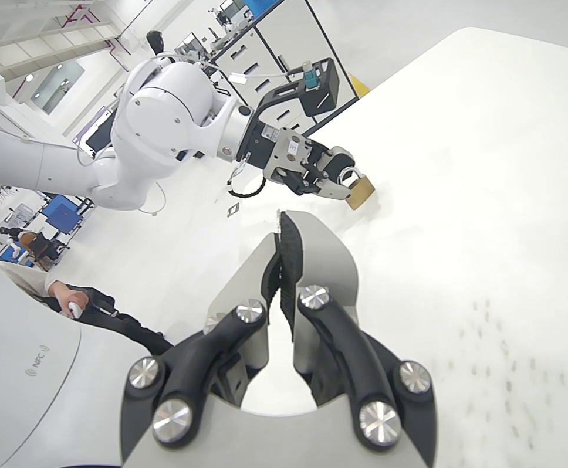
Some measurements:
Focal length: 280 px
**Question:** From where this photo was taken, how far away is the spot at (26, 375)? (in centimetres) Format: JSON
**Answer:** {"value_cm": 30.3}

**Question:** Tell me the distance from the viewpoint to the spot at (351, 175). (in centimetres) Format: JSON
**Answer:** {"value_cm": 40.3}

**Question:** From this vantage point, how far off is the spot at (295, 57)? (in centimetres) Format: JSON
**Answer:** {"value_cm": 175.4}

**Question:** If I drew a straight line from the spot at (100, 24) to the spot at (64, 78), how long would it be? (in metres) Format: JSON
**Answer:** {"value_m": 1.335}

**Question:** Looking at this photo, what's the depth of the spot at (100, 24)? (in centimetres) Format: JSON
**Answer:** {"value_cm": 510.3}

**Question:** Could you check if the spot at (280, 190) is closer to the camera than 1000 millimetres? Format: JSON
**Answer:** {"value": true}

